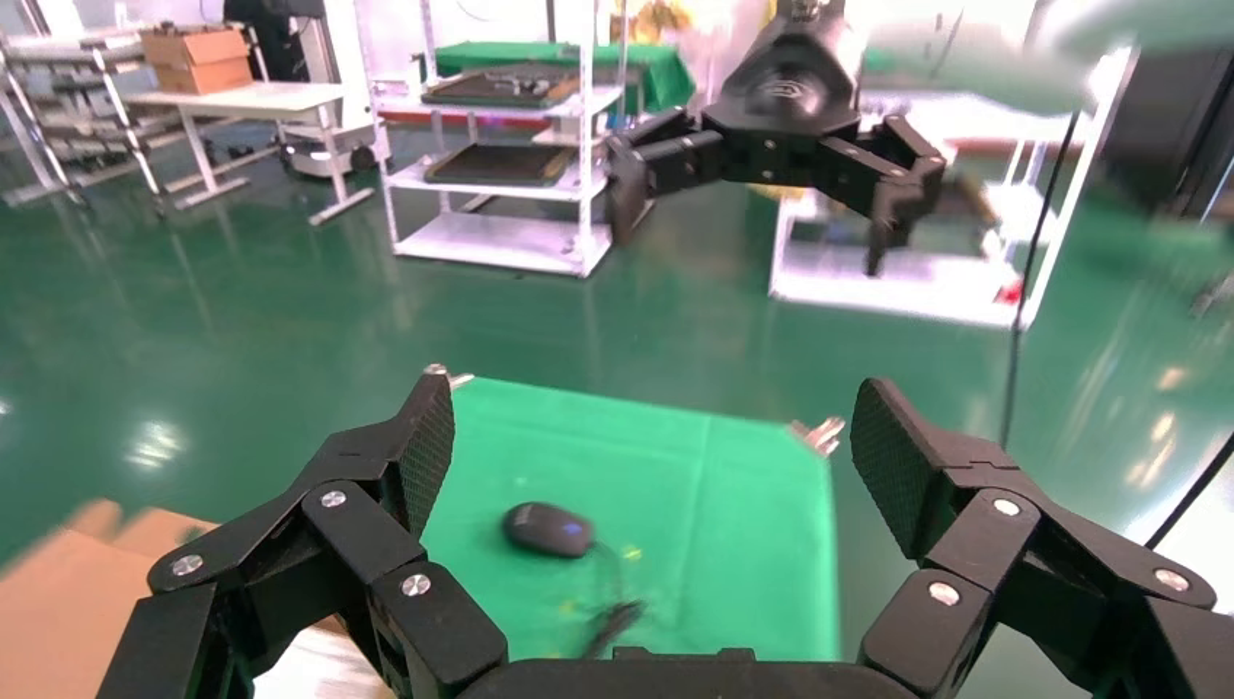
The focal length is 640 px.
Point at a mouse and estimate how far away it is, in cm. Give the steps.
Position in the image: (546, 530)
Edges: (541, 553), (555, 505)
Size in pixels = √((555 − 541)² + (553 − 505)²) = 50 px
Real size ≈ 5.2 cm
Depth = focal length × real size / size in pixels = 640 × 5.2 / 50 = 66.6 cm
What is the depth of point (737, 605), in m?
0.62
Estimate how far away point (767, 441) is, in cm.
79.7
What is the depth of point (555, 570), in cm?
65.5
